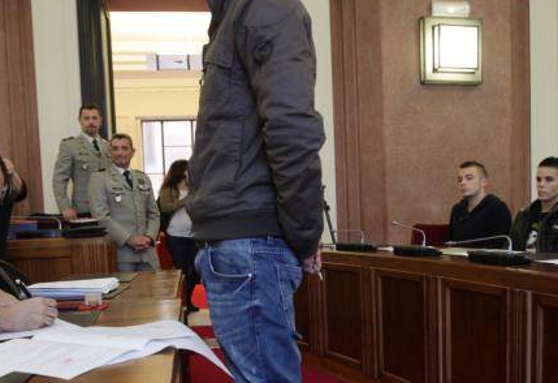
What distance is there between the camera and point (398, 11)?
5.25 metres

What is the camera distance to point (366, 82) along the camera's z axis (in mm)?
5334

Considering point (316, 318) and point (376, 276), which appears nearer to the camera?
point (376, 276)

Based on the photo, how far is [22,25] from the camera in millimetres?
4813

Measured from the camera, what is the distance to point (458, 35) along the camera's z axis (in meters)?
5.29

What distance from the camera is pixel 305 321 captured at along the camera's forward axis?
4.02m

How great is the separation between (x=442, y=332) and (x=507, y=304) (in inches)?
18.4

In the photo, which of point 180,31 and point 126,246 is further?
point 180,31

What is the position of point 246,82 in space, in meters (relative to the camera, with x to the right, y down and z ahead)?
(-0.08, -0.23, 1.47)

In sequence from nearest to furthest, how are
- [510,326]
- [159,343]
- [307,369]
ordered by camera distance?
[159,343] → [510,326] → [307,369]

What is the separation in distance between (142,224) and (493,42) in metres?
3.16

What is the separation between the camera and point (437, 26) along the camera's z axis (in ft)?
17.2

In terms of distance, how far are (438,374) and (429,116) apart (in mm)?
2924

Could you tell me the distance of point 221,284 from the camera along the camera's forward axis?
1422mm

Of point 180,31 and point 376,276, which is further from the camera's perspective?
point 180,31

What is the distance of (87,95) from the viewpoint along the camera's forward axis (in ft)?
16.3

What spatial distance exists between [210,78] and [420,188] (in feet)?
13.0

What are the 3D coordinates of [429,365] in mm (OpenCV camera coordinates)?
(648, 754, 2777)

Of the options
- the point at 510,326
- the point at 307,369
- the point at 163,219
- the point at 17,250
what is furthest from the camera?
the point at 163,219

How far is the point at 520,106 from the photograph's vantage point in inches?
230

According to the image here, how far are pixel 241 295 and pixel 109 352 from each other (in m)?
0.41

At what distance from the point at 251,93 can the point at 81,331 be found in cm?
63

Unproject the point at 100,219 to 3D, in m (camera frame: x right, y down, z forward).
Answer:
(-1.18, 0.19, 4.20)
